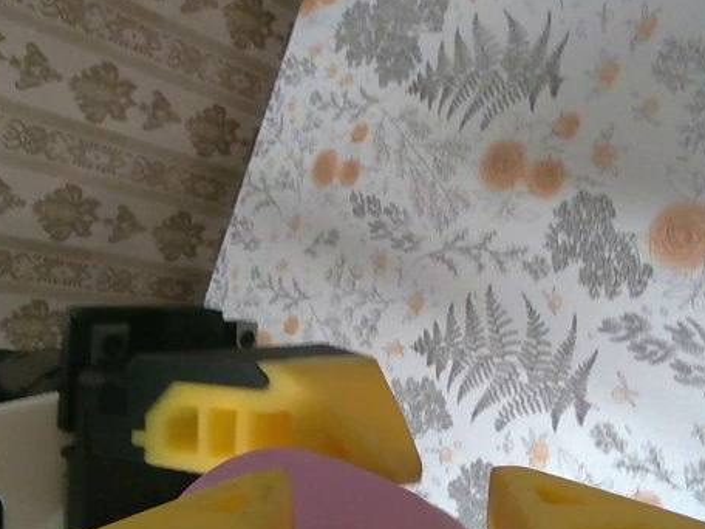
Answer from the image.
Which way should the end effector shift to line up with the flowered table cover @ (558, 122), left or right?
right
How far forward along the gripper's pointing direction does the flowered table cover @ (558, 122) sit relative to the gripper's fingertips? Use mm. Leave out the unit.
366
